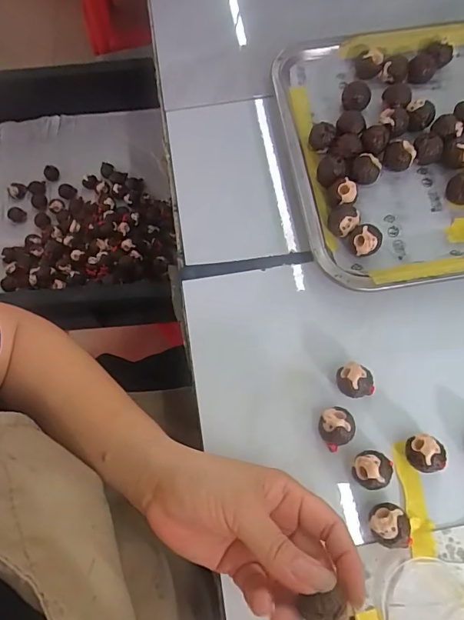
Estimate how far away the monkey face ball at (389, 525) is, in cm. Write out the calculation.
Endpoints: (389, 502), (389, 548)
True span ~ 3.0 cm
Span in the image = 548 - 502 = 46 px
Focal length ~ 430 px
Distance = focal length * true span / span in the image = 430 * 3.0 / 46 = 28.0 cm
